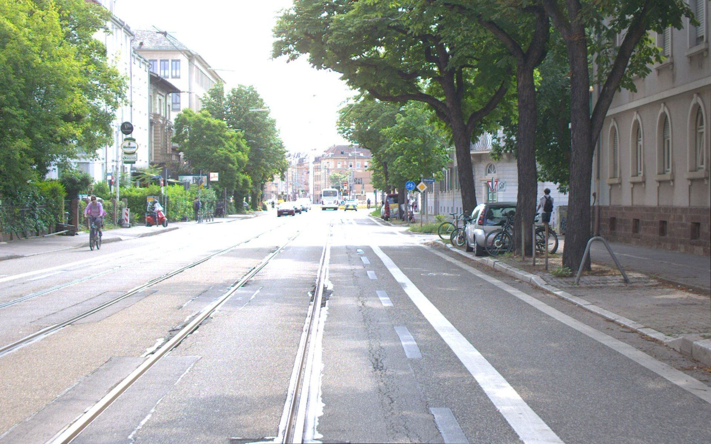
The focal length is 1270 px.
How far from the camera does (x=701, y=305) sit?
18.2 meters

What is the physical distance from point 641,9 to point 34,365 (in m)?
15.2

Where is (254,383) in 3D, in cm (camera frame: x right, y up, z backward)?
(-81, -136, -1044)

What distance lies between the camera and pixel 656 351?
13.2m

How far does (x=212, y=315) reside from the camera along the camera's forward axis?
1658 cm

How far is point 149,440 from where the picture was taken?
806 centimetres

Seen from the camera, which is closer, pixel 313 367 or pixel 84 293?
pixel 313 367

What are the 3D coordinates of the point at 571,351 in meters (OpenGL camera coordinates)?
(2.27, -1.38, -13.17)

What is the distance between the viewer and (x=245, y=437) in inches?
319

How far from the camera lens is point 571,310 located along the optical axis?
59.1ft

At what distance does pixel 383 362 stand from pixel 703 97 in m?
21.4

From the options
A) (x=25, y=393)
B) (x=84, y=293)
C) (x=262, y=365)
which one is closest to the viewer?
(x=25, y=393)

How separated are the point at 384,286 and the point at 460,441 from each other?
13564mm

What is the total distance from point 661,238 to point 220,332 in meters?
22.8

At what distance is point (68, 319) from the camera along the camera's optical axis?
15.9 meters

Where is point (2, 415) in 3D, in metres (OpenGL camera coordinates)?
(-2.47, -1.39, -8.95)

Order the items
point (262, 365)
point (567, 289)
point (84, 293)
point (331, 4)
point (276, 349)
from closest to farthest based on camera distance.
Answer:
point (262, 365) < point (276, 349) < point (84, 293) < point (567, 289) < point (331, 4)

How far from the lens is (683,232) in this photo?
32679 millimetres

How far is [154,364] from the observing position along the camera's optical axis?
11.6m

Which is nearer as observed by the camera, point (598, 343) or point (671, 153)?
point (598, 343)

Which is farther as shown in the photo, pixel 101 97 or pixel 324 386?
pixel 101 97

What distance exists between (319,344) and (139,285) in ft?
28.8

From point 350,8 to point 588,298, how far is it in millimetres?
23714
